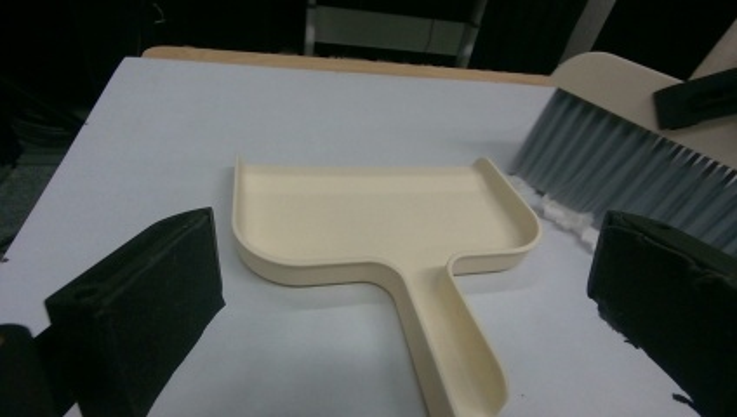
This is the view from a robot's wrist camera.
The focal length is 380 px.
**Question:** camera to point (464, 365) distance pls
A: 381 mm
B: 162 mm
C: 249 mm
**Answer:** B

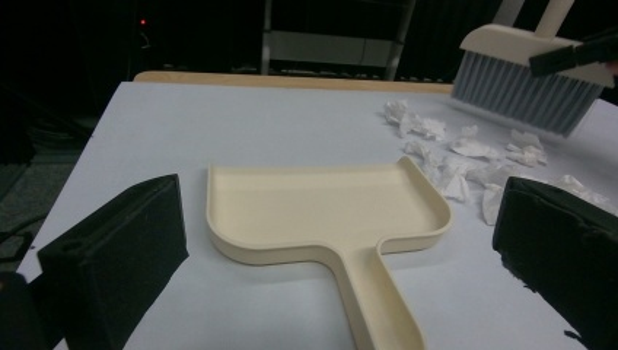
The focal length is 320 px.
**Question:** camera to point (525, 88) distance pls
A: 87 mm
B: 375 mm
C: 180 mm
D: 780 mm
**Answer:** B

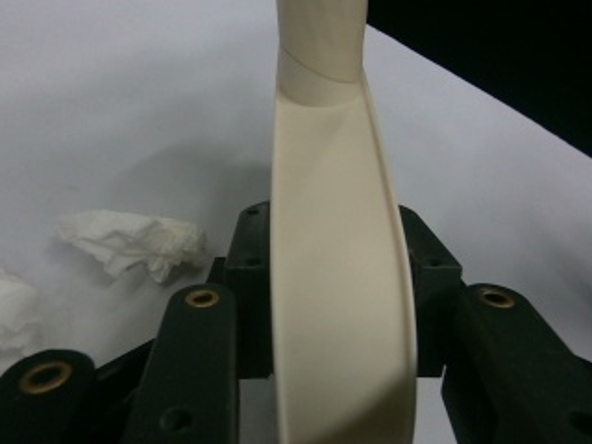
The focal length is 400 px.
**Question:** camera to point (12, 56) distance pls
A: 206 mm
B: 451 mm
**Answer:** A

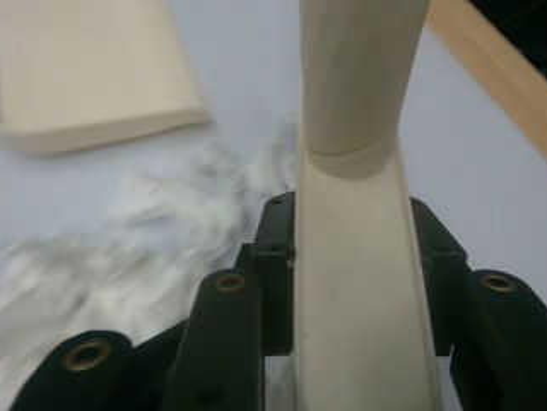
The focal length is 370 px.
**Question:** camera to point (470, 110) distance pls
A: 230 mm
B: 159 mm
**Answer:** A

